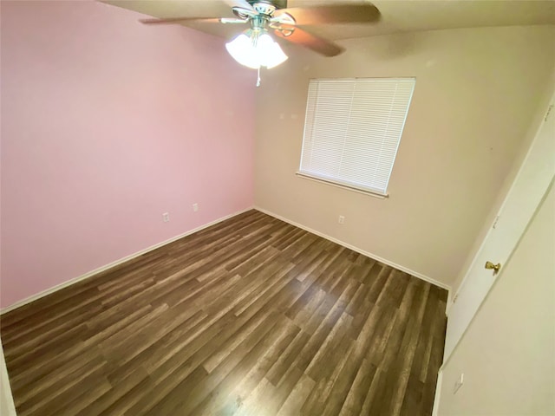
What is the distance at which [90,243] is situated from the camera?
2148mm

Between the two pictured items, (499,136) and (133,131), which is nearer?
(499,136)

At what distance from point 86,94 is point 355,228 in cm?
305

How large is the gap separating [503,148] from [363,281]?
170cm

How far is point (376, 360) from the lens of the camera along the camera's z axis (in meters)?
1.62

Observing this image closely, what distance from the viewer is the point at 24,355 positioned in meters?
1.50

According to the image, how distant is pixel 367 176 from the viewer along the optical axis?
260 cm

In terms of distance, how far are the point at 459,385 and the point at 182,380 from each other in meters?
1.64

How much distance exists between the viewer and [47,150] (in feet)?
5.65

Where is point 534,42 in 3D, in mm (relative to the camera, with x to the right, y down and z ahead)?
(1855, -1192, 1574)

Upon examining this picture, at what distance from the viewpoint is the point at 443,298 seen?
2.25 meters

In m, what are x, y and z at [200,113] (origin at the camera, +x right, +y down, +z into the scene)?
(-0.93, -1.15, 2.66)

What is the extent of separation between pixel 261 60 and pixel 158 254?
7.72 ft

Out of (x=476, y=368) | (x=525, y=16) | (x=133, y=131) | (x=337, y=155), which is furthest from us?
(x=337, y=155)

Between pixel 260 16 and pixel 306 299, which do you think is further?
pixel 306 299

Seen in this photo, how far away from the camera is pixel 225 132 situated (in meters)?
3.02

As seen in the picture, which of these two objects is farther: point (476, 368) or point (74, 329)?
point (74, 329)

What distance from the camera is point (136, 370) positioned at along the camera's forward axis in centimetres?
147

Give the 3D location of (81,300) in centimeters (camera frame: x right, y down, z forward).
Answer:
(-175, 83, 195)

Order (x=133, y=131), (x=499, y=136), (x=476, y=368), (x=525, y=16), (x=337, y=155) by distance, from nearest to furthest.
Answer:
(x=476, y=368)
(x=525, y=16)
(x=499, y=136)
(x=133, y=131)
(x=337, y=155)

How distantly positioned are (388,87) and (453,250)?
1806mm

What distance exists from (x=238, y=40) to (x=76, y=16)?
1411 millimetres

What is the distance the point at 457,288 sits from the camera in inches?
84.0
